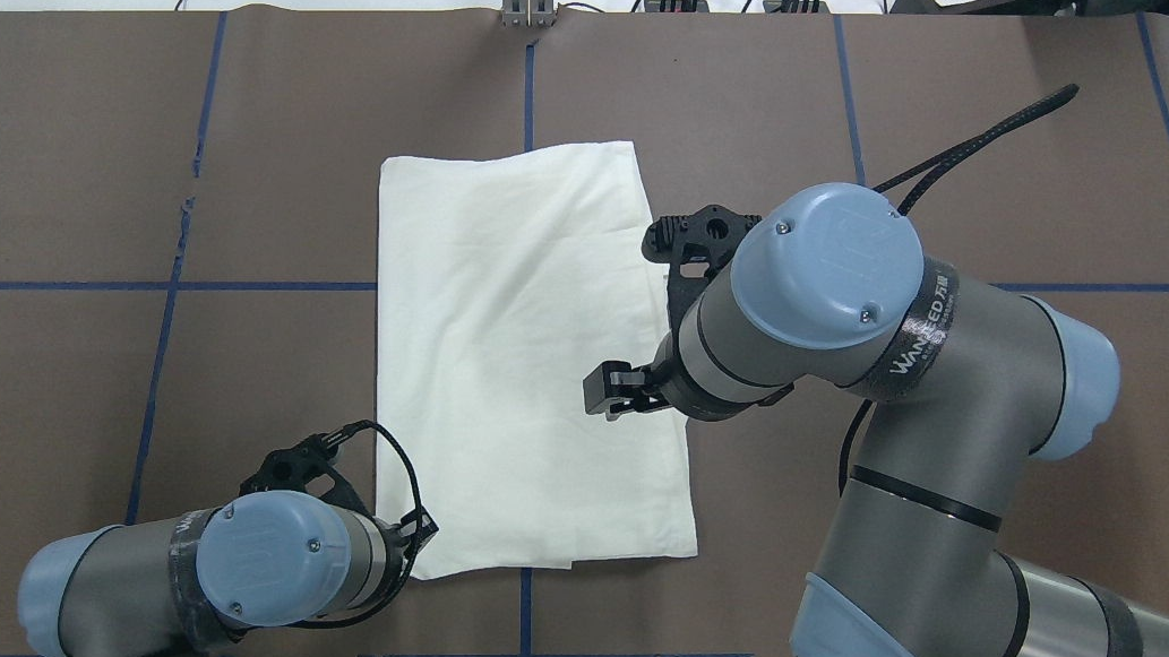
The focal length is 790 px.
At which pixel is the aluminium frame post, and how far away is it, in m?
(527, 1), 0.992 m
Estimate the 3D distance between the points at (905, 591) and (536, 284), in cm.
58.7
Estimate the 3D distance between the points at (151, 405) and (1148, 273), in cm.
113.1
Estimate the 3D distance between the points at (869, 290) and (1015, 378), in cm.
9.2
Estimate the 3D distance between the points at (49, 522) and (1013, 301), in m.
0.855
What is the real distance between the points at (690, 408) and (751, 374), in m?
0.095
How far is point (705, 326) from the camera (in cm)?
45.1
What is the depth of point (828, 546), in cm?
41.8
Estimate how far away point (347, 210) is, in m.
0.934
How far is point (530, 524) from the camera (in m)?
0.782
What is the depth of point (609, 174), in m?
0.940
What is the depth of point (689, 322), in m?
0.485
